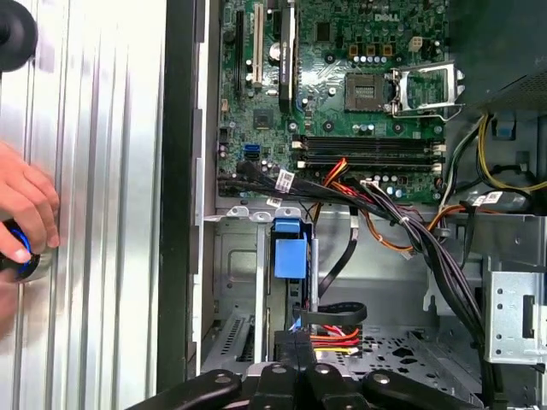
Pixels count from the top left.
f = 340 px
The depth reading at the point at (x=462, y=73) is 34.2 centimetres.
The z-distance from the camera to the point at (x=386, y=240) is 38.4 centimetres.
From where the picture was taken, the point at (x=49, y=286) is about 40.2 centimetres away.
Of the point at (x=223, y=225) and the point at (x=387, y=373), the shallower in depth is the point at (x=387, y=373).
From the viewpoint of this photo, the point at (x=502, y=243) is 26.6 centimetres away.
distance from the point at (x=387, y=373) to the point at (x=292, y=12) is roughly 30.1 centimetres
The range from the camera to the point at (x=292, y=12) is 30.3 centimetres.
